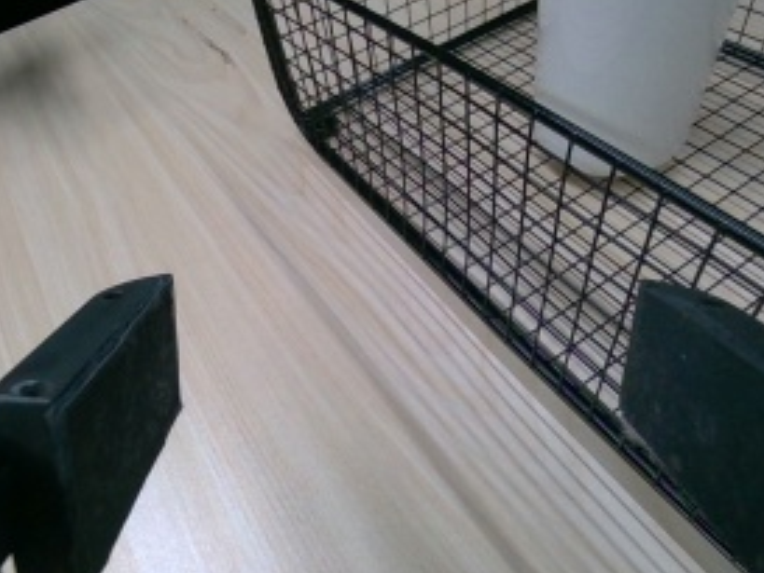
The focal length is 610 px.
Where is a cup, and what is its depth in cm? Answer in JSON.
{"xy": [631, 26], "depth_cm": 20.5}
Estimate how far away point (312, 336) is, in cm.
24.6
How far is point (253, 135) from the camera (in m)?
0.342
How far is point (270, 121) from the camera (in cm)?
34.9
